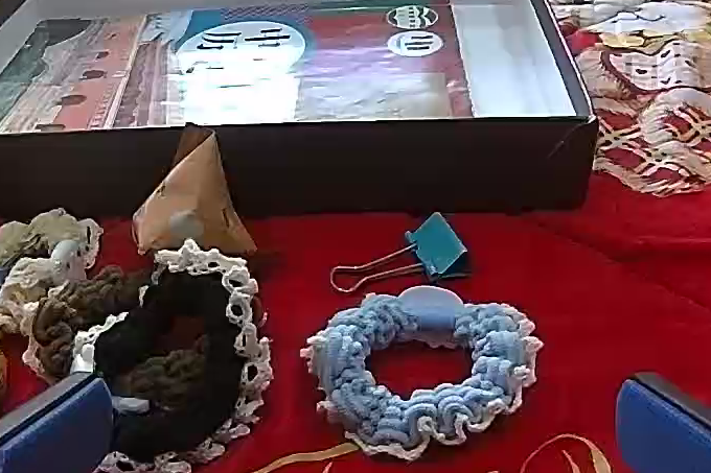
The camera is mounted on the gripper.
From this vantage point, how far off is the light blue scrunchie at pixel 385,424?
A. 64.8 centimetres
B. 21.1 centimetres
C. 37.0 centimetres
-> B.
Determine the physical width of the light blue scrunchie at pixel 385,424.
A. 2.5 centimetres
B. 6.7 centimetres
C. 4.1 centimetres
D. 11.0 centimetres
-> B.
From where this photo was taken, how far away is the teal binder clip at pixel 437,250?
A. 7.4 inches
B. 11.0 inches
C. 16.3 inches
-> B.
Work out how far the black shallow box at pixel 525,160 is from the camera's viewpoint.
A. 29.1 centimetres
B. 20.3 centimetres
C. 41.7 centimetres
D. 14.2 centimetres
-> A.
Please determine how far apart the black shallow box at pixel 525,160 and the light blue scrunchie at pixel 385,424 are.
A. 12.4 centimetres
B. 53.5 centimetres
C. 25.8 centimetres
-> A.
